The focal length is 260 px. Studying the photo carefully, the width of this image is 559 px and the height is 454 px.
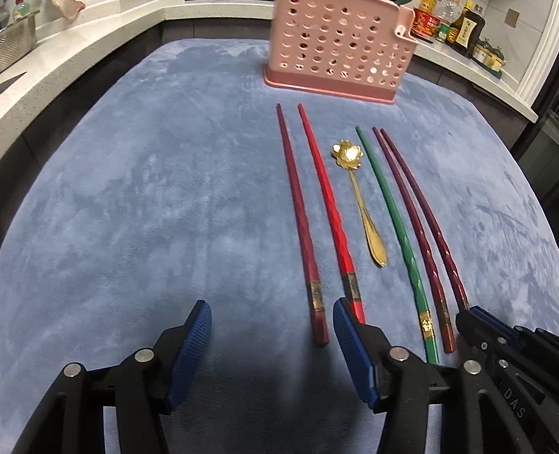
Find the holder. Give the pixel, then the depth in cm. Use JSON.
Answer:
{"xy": [337, 56], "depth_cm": 26.0}

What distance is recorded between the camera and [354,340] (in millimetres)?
88

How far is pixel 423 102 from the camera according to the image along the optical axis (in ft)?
1.16

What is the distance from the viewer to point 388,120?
292 millimetres

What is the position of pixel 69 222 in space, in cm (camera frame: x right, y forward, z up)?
(-16.7, 16.0, 0.5)

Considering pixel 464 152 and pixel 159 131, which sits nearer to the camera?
pixel 159 131

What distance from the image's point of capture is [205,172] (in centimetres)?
20.1

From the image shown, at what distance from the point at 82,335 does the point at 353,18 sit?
0.38 metres

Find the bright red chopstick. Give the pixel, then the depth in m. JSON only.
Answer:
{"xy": [329, 196], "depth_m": 0.198}

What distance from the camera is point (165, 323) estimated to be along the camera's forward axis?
0.443 ft

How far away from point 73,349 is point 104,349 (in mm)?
26

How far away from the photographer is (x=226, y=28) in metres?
0.52

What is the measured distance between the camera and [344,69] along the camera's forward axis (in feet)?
0.91

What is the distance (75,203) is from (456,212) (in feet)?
1.15

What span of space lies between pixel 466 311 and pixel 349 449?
122mm

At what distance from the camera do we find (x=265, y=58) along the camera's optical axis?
0.35 metres

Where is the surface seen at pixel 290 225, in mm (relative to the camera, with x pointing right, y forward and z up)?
(8, 183, 1)

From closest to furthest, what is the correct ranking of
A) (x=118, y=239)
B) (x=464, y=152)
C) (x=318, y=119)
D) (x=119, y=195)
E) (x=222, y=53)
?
1. (x=118, y=239)
2. (x=119, y=195)
3. (x=318, y=119)
4. (x=464, y=152)
5. (x=222, y=53)

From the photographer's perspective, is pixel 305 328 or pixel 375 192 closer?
pixel 305 328
